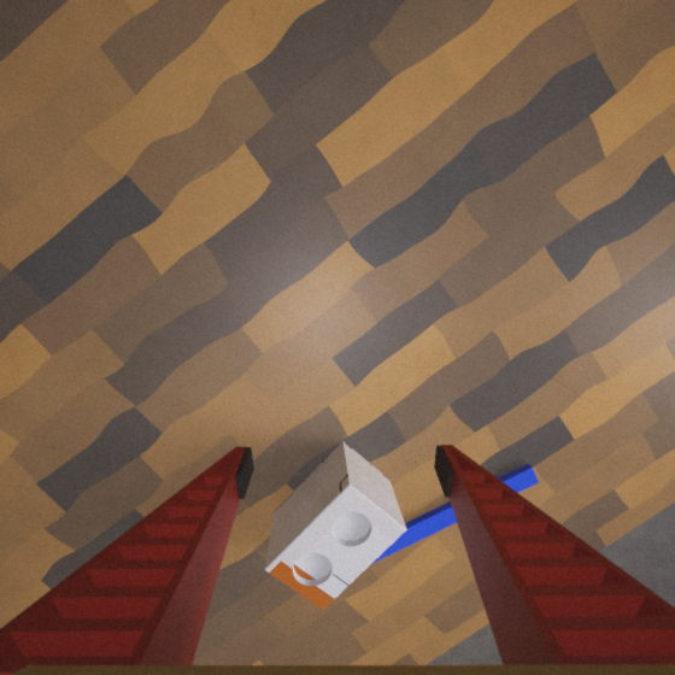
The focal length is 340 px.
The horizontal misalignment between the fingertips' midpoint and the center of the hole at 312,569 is 89 millimeters.
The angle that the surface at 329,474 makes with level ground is 90 deg.
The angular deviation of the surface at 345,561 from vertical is 90 deg.
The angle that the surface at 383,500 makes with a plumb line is 0 deg.
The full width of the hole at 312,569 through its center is 21 millimeters.
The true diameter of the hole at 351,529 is 21 millimeters.
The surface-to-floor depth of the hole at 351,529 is 4 millimeters.
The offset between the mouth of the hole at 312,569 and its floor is 4 millimeters.
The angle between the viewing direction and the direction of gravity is 12 deg.
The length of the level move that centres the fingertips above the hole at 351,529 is 65 millimeters.
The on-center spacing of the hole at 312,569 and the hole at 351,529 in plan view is 31 millimeters.
